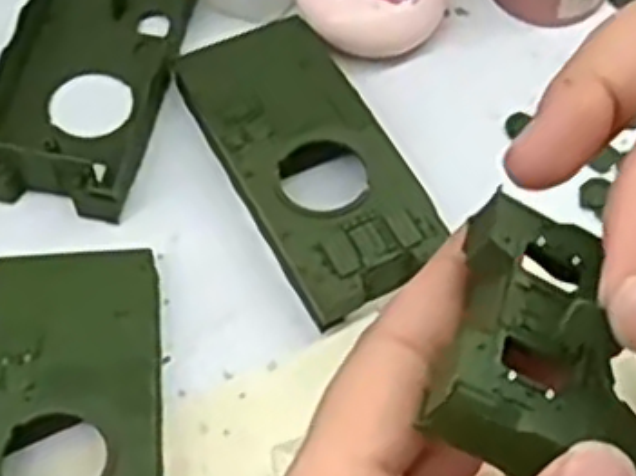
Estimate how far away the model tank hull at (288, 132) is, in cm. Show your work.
Opposite edges: (234, 36), (388, 293)
True size ≈ 9.1 cm
Size in the image = sqrt((388 - 234)^2 + (293 - 36)^2) = 300 px
Focal length ≈ 1050 px
Distance from the camera = focal length * true size / size in the image = 1050 * 9.1 / 300 = 31.9 cm
